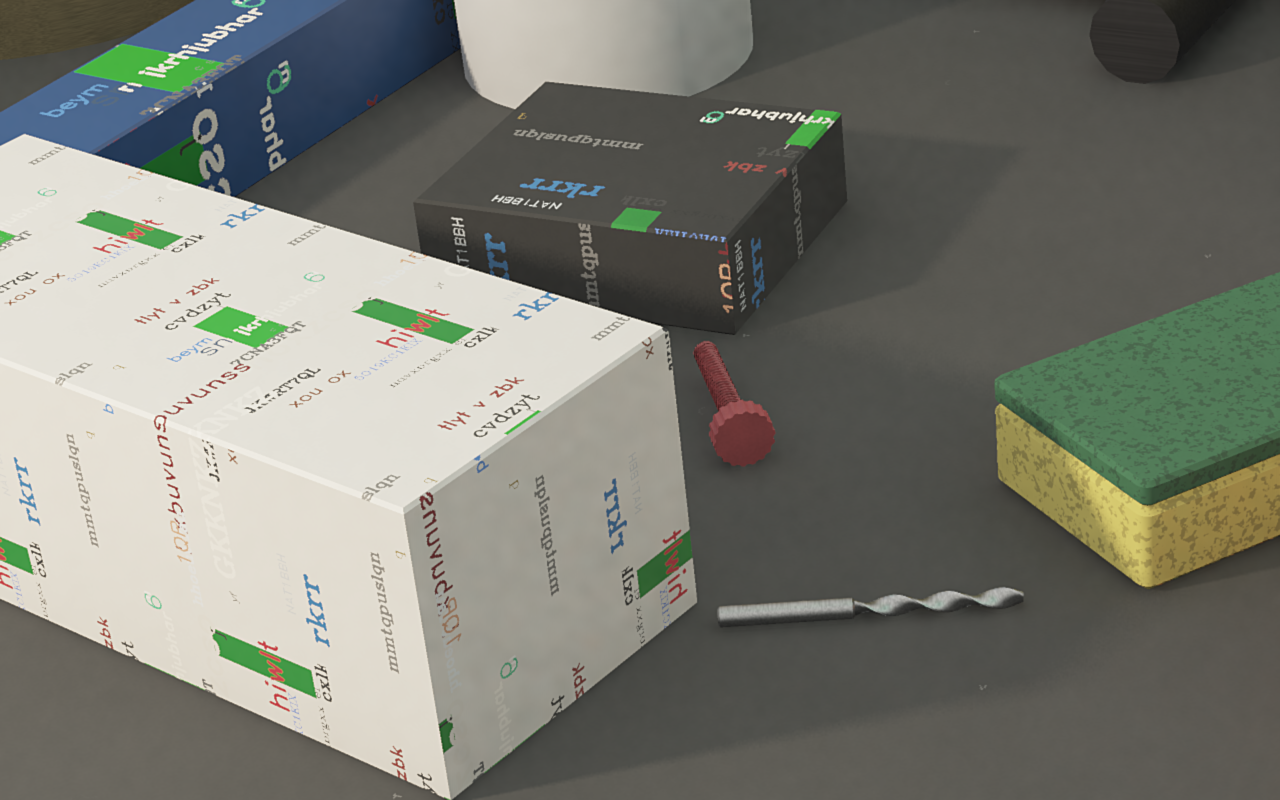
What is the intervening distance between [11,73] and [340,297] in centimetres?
33.9

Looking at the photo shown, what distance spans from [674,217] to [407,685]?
0.638 ft

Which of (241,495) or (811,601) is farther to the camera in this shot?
(811,601)

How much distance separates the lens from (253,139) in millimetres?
811

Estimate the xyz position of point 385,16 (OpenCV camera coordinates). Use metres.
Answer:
(-0.075, -0.113, 0.851)

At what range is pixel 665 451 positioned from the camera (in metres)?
0.590

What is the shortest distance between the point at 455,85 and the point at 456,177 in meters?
0.124

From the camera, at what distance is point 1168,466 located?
59.2 cm

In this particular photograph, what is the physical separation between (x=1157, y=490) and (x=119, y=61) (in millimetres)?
353

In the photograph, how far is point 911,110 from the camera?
81.7 centimetres

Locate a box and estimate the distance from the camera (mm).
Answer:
[641,201], 722 mm

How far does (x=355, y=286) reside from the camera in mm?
608

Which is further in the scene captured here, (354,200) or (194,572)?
(354,200)

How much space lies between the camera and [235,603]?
0.580m

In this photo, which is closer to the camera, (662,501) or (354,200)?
(662,501)

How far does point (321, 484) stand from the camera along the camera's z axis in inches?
21.34

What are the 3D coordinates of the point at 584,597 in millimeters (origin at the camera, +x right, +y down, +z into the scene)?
(-11, 40, 581)

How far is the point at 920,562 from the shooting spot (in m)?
0.620
